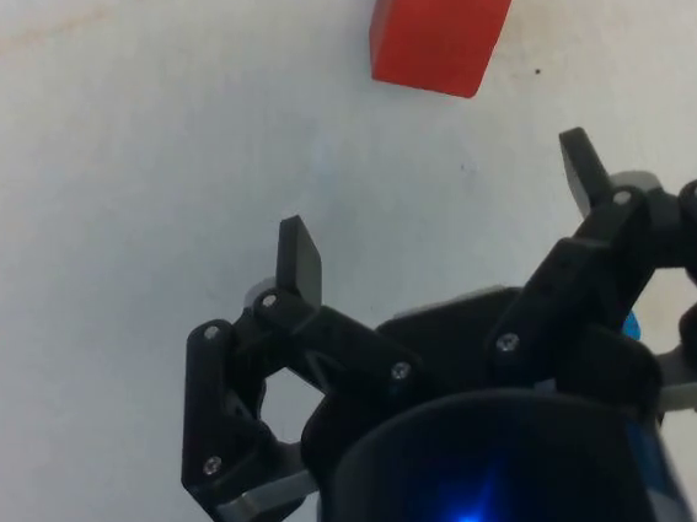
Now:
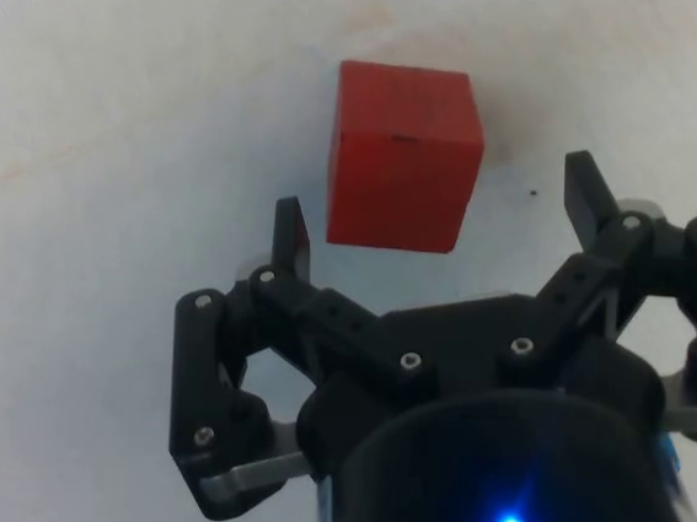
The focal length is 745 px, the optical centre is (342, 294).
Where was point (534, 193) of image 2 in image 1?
[538, 72]
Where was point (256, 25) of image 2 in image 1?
out of view
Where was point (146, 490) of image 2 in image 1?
[164, 360]
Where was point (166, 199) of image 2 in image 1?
[225, 55]
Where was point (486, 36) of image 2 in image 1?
out of view
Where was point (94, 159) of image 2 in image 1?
[169, 10]
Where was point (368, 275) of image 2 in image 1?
[390, 145]
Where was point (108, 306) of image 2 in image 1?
[159, 160]
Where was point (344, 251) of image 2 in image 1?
[372, 118]
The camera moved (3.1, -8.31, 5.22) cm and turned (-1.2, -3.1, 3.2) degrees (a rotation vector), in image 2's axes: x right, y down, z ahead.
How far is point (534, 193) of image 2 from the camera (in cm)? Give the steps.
Same point in image 1: (538, 72)
Lens distortion: small
Corrected for the turn = (538, 72) rotated by (1.2, 3.1, -3.2) degrees = (570, 39)
Parallax in y = 39 - 193 = -154 px
Pixels from centre = 39 - 294 = -255 px
Depth = (focal length × move down - pixels from centre × move ahead) / parallax = (745 × (-8.31) - (-255) × 5.22) / (-154) = (-6190.95 - (-1331.1)) / (-154) = -4859.85 / (-154) = 31.6 cm
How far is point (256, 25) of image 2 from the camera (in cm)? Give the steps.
Same point in image 1: out of view, so can't triangulate
Depth by eye ≈ 26.9 cm
